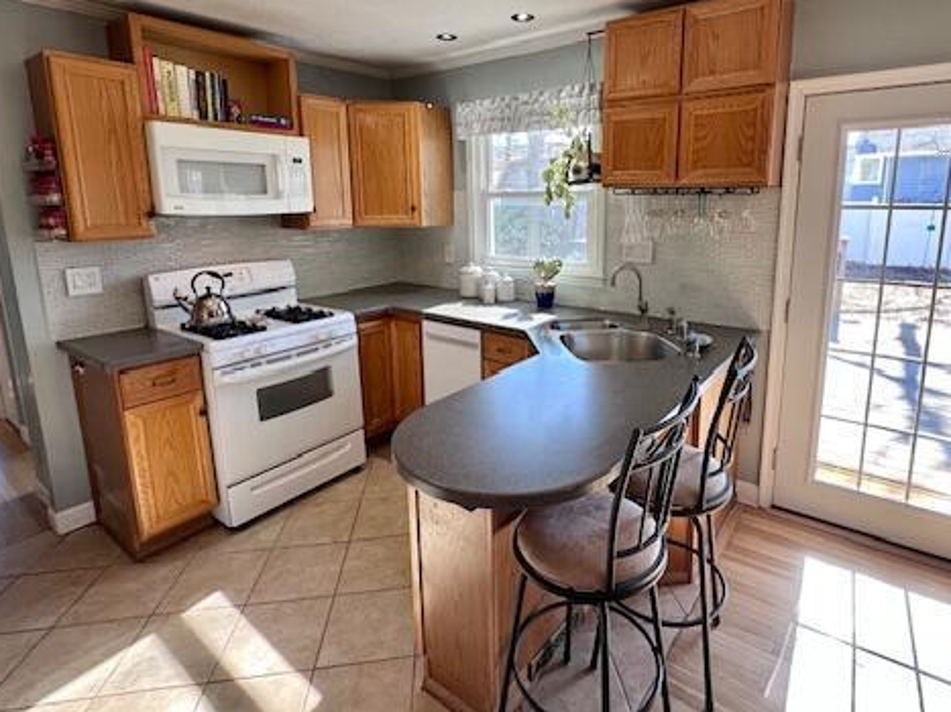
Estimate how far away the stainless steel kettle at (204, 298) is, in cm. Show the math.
Opposite edges: (173, 298), (226, 298)
True span ≈ 26.4 cm
Span in pixels = 226 - 173 = 53 px
Focal length ≈ 540 px
Depth = focal length · true span / span in pixels = 540 · 26.4 / 53 = 269.0 cm
